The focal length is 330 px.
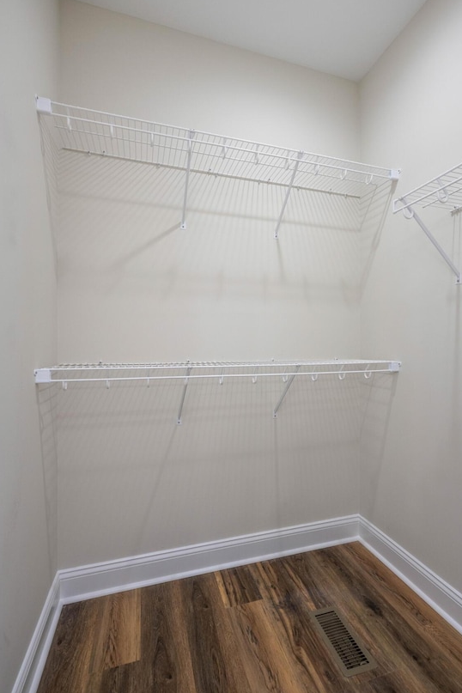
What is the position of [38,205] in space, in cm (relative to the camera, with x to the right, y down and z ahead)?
(-73, -53, 127)

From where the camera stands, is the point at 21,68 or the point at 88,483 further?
the point at 88,483

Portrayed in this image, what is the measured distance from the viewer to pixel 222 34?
167cm

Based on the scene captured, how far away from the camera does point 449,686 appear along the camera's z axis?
115 cm

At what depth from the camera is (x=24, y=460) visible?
1153 mm

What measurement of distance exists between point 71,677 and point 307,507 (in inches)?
49.8

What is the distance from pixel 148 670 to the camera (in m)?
1.26

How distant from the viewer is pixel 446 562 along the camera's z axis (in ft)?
4.69

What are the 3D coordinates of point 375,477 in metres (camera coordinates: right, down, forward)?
(0.84, 0.76, 1.88)

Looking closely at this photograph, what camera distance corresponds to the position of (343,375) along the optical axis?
6.41ft

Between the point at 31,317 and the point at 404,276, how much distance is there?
5.57ft

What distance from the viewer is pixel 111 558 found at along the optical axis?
163 cm

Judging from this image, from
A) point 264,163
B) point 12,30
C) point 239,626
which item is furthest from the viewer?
point 264,163

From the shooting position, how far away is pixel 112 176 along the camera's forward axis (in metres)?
1.58

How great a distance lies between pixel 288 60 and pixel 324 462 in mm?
2328

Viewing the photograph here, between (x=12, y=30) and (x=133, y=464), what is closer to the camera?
(x=12, y=30)

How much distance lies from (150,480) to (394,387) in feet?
4.47

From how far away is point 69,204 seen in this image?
5.05 feet

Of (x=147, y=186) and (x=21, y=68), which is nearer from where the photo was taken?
(x=21, y=68)

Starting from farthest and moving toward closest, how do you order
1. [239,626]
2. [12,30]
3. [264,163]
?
[264,163] > [239,626] > [12,30]

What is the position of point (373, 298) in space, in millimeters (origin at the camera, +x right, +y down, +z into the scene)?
(842, -283, 1884)

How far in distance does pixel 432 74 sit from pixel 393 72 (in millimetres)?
312

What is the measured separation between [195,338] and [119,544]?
1060 mm
